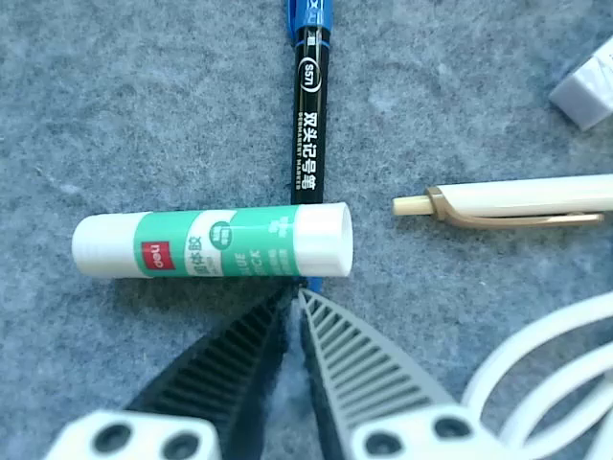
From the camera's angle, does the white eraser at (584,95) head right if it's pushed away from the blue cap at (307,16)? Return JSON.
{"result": "yes"}
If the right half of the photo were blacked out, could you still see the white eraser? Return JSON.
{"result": "no"}
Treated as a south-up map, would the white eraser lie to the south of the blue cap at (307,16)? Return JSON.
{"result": "no"}
